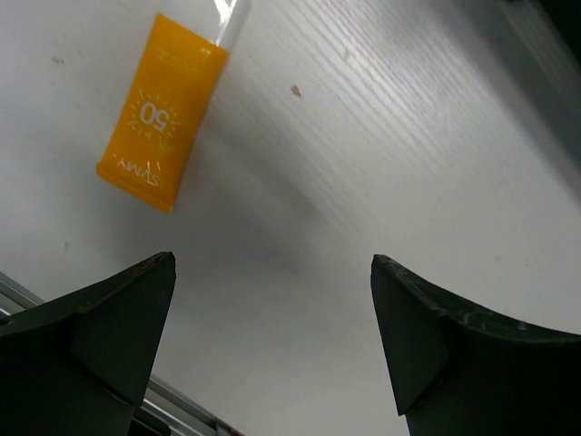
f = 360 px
The spot at pixel (185,85) to the spot at pixel (89,322), how far, in inches? -> 4.7 inches
The spot at pixel (191,246) to the spot at pixel (126,362), how far, in inches? -> 4.5 inches
The spot at pixel (393,421) to the spot at pixel (255,57), how far, in inches? -> 10.7 inches
The spot at pixel (393,421) and the spot at pixel (185,85): which is further from the camera? -> the spot at pixel (393,421)
Is the spot at pixel (89,322) or the spot at pixel (255,57) the nearer one? -> the spot at pixel (89,322)
does the spot at pixel (439,17) sit further than 20 inches away from the lens
(Y/N) -> N
What's the depth of the spot at pixel (126,362) in this frame, in inches? -> 4.1 inches
